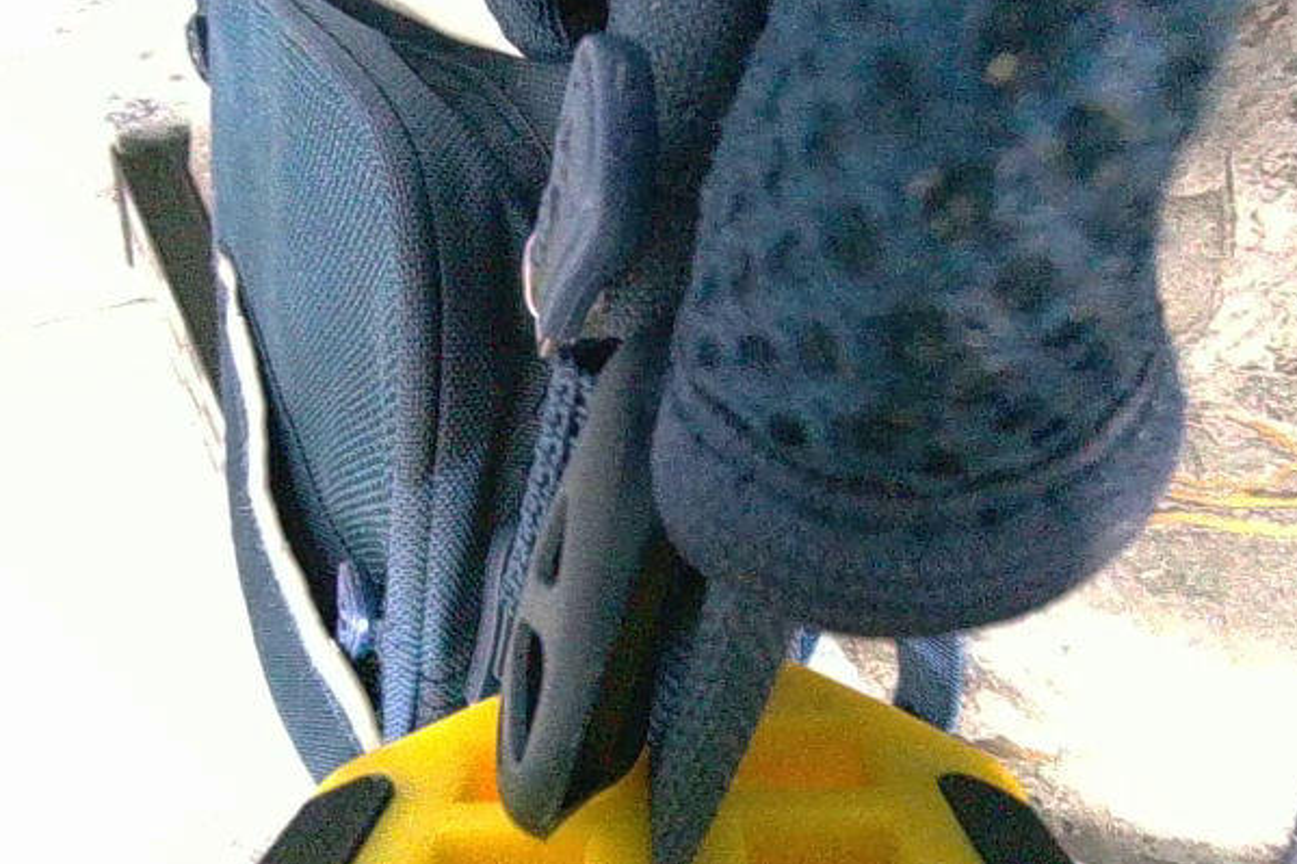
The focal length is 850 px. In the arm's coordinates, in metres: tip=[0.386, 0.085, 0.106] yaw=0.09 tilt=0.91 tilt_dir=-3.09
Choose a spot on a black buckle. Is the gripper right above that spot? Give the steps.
Black buckle: at (577, 620)
Going straight down, the gripper lands at: (1070, 433)
Error right in the picture ≈ 0.017 m (measured parallel to the ground, though from here the point appears left of the landing spot)
Error up in the picture ≈ 0.030 m (measured parallel to the ground, though from here the point appears below the landing spot)
Picture right, in the arm's axes = (cos(yaw), sin(yaw)) = (cos(0.09), sin(0.09)) = (0.996, 0.090)
Picture up, in the arm's axes = (-sin(yaw), cos(yaw)) = (-0.090, 0.996)
Move = error right × picture right + error up × picture up = 0.017 × (0.996, 0.090) + 0.030 × (-0.090, 0.996) = (0.014, 0.031) m
Goal = tip + move = (0.386, 0.085) + (0.014, 0.031) = (0.400, 0.116) m
Length of the move = √(0.014² + 0.031²) = 0.034 m
Lined up (within 0.02 m)? 0.034 ≥ 0.02, so no
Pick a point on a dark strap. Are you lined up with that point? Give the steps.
Dark strap: at (717, 707)
Going straight down, the gripper lands at: (1070, 433)
Error right in the picture ≈ 0.027 m (measured parallel to the ground, though from here the point appears left of the landing spot)
Error up in the picture ≈ 0.027 m (measured parallel to the ground, though from here the point appears below the landing spot)
Picture right, in the arm's axes = (cos(yaw), sin(yaw)) = (cos(0.09), sin(0.09)) = (0.996, 0.090)
Picture up, in the arm's axes = (-sin(yaw), cos(yaw)) = (-0.090, 0.996)
Move = error right × picture right + error up × picture up = 0.027 × (0.996, 0.090) + 0.027 × (-0.090, 0.996) = (0.024, 0.029) m
Goal = tip + move = (0.386, 0.085) + (0.024, 0.029) = (0.410, 0.114) m
Length of the move = √(0.024² + 0.029²) = 0.038 m
Lined up (within 0.02 m)? 0.038 ≥ 0.02, so no
